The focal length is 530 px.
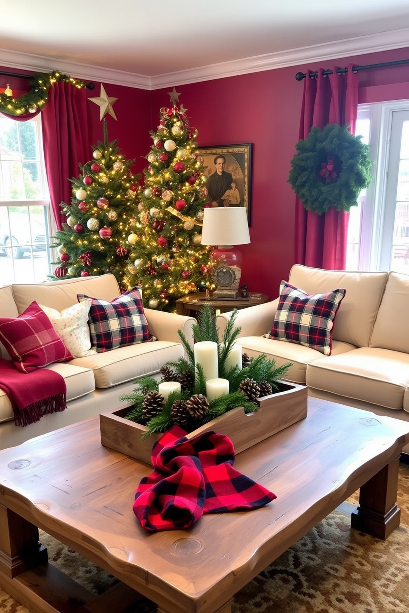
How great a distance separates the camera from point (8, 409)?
2.61 meters

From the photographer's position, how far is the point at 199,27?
3729mm

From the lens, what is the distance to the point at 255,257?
5012 mm

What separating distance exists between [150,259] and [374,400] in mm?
2384

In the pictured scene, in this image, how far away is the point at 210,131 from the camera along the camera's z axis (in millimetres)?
5141

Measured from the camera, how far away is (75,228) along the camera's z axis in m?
4.63

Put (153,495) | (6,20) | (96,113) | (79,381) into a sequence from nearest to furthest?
(153,495) → (79,381) → (6,20) → (96,113)

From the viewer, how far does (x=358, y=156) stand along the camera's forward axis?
12.8 ft

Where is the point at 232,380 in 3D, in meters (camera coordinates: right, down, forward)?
(0.11, 0.30, 2.14)

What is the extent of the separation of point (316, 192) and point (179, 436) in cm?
278

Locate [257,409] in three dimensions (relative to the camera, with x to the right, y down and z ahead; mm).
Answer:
(203, 390, 2020)

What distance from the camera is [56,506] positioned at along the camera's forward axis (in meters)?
1.63

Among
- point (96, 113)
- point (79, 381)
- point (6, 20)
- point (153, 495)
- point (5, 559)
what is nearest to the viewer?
point (153, 495)

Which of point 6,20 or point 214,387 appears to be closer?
point 214,387

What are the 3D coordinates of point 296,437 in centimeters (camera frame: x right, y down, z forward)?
(37, 52, 212)

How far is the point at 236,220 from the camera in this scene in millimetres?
4062

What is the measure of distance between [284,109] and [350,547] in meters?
3.60

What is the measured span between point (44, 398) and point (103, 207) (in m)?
2.31

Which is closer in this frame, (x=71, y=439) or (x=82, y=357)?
(x=71, y=439)

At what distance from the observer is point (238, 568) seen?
1329mm

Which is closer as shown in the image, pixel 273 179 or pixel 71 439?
pixel 71 439

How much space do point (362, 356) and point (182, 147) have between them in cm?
242

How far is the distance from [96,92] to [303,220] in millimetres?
2370
